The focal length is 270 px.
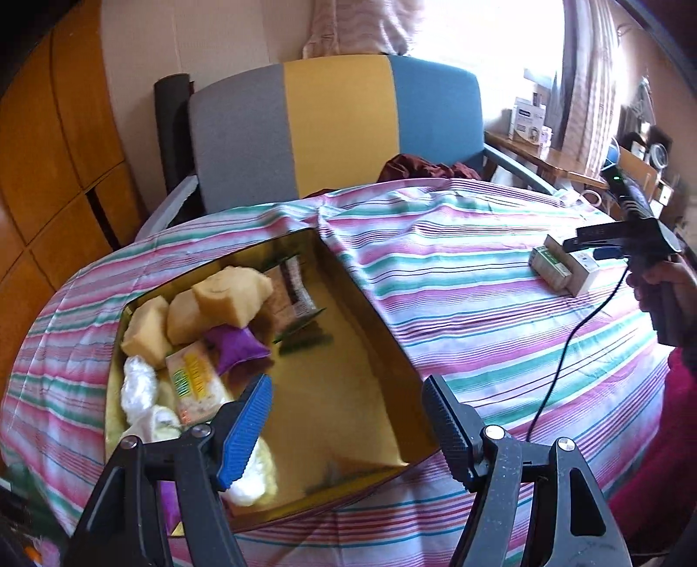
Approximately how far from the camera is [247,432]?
0.276 ft

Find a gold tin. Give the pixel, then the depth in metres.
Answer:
(370, 332), 0.250 metres

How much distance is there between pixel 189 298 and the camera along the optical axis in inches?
10.87

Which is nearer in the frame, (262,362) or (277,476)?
(277,476)

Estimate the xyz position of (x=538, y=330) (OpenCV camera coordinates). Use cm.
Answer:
(23.0, 3.0, 26.0)

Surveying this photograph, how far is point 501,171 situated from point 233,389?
161.9 cm

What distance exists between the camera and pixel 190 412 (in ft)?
0.637

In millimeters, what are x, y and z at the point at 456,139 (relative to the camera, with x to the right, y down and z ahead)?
(421, -636, 819)

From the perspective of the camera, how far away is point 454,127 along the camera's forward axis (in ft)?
2.597

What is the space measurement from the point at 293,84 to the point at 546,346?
3.275ft

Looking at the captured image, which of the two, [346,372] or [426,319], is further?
[426,319]

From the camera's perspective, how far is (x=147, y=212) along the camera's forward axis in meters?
1.087

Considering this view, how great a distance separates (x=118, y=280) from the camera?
0.390 meters

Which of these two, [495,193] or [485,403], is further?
[495,193]

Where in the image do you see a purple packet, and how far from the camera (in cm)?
(235, 349), 23.7 cm

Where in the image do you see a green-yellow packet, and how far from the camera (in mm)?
[196, 384], 215 mm

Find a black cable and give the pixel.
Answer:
[565,349]

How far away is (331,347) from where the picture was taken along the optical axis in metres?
0.264

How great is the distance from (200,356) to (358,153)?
33.99 inches

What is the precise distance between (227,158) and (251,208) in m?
0.544

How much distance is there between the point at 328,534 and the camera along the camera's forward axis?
14.3cm
